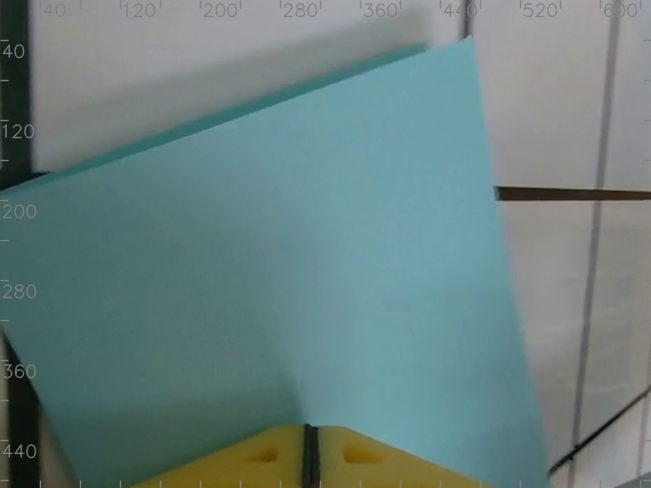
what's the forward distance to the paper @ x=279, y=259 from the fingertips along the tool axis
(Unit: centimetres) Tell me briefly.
That'd be 1.4 cm.
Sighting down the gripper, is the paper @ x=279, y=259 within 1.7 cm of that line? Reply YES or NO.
NO
